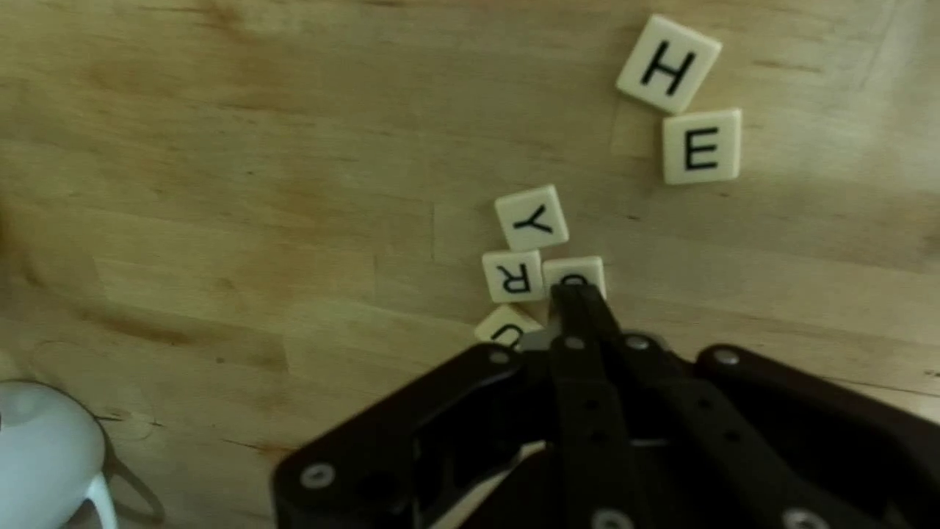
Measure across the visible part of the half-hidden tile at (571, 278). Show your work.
Actual size ≈ 1.9 cm
Endpoints: (544, 281), (604, 276)
Apparent size = √((604 - 544)² + (281 - 276)²) = 60 px
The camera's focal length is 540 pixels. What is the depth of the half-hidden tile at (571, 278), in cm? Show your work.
Distance from the camera = focal length × actual size / apparent size = 540 × 1.9 / 60 = 17.1 cm
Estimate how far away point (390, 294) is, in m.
0.196
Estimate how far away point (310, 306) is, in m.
0.208
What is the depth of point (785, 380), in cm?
11.1
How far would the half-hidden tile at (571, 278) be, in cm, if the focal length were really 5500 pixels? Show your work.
Distance from the camera = focal length × actual size / apparent size = 5500 × 1.9 / 60 = 174.2 cm
